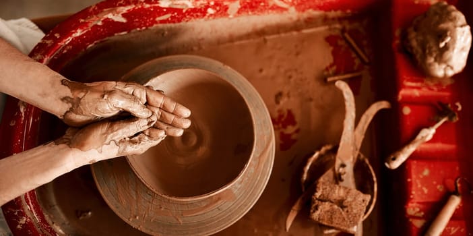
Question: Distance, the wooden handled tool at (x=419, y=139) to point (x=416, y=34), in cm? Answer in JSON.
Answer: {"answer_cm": 17.7}

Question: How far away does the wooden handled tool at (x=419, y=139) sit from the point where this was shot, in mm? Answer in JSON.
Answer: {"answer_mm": 839}

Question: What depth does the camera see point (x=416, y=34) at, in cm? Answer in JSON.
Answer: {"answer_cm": 86.1}

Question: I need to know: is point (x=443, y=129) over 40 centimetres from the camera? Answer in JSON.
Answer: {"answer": true}

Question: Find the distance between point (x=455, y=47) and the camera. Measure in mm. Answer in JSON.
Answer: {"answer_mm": 823}

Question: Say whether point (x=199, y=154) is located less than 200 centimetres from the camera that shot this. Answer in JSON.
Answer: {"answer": true}

